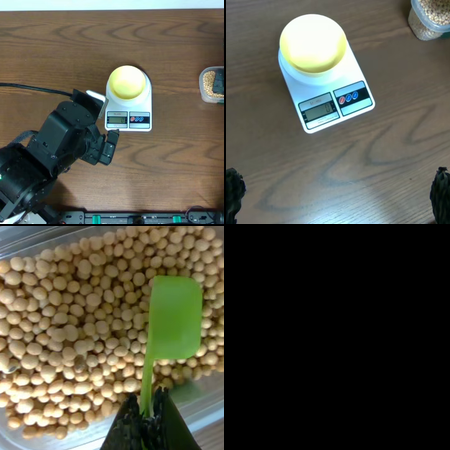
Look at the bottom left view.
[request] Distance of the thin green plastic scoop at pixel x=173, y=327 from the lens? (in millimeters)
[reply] Roughly 109 mm.
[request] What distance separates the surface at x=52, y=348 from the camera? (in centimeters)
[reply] Roughly 12.6 cm.
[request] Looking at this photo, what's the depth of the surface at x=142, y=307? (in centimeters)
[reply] Close to 13.3 cm.
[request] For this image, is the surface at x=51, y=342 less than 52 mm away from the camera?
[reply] no
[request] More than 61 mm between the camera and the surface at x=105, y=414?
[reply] yes
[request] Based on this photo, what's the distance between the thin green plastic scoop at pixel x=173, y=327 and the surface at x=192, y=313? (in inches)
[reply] roughly 0.4 in
